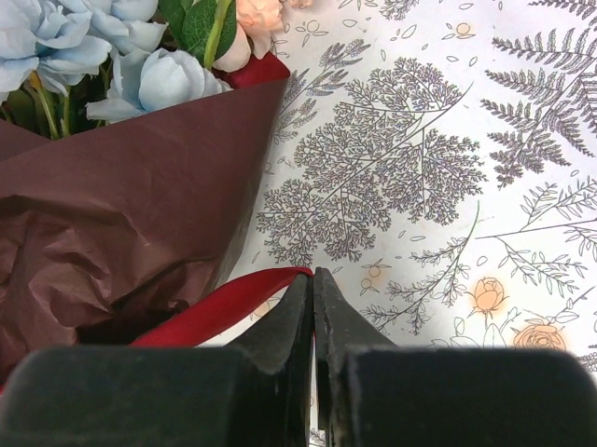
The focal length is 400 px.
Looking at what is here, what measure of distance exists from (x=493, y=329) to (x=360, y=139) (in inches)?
5.46

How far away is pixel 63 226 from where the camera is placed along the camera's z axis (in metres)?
0.210

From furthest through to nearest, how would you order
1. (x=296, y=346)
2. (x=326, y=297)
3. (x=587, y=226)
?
(x=587, y=226)
(x=326, y=297)
(x=296, y=346)

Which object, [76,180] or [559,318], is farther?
[559,318]

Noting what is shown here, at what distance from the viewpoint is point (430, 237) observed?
0.783 feet

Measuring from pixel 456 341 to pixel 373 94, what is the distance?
15.9 centimetres

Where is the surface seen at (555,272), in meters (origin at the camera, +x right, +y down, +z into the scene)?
(0.146, 0.028, 0.220)

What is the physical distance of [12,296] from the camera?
8.75 inches

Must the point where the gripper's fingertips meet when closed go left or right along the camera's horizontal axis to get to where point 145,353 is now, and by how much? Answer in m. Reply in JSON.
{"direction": "left", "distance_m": 0.019}

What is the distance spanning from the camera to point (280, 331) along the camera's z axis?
85 millimetres

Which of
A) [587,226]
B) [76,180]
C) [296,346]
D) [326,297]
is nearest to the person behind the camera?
[296,346]

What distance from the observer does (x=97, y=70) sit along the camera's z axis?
206 mm

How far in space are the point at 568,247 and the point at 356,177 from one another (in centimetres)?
12.8

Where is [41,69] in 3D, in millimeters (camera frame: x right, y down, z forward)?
(-125, -75, 201)

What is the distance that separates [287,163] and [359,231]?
0.211 ft

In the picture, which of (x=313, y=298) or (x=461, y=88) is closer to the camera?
(x=313, y=298)

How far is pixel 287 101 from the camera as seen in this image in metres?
0.266

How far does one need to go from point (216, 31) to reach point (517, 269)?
22.1 cm

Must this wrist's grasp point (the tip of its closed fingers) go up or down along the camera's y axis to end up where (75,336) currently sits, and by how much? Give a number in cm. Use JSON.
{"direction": "down", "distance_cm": 4.0}

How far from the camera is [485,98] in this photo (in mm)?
235

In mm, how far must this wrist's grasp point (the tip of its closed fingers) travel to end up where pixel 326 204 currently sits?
112

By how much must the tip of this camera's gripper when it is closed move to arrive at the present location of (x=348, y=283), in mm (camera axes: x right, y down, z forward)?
(25, 17, 101)

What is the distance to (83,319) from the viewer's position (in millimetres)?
215

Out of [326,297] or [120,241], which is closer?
[326,297]

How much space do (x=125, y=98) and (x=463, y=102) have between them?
0.192 metres

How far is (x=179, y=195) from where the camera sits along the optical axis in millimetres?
206

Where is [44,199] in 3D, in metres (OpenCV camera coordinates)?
(-0.118, -0.011, 0.192)
